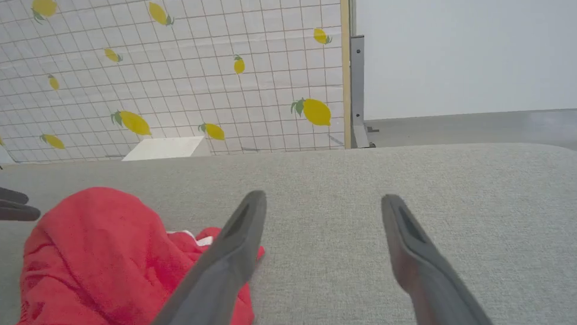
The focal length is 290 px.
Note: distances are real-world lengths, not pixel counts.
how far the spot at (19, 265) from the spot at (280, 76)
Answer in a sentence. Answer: As the crow flies, the spot at (19, 265) to the spot at (280, 76) is 69.6 centimeters.
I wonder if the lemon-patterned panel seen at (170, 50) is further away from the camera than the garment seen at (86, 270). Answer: Yes.
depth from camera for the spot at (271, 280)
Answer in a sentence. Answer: The spot at (271, 280) lies at roughly 23.7 centimeters from the camera.
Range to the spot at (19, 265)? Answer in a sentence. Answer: Along the camera's viewing axis, the spot at (19, 265) is 29.2 centimeters out.
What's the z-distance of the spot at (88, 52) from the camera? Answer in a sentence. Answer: Looking through the camera, the spot at (88, 52) is about 88.2 centimeters away.
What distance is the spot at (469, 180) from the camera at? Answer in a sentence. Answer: The spot at (469, 180) appears at a camera distance of 31.0 centimeters.
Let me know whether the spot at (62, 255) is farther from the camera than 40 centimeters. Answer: No.
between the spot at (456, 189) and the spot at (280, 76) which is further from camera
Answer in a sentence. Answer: From the camera's viewpoint, the farther of the spot at (456, 189) and the spot at (280, 76) is the spot at (280, 76).
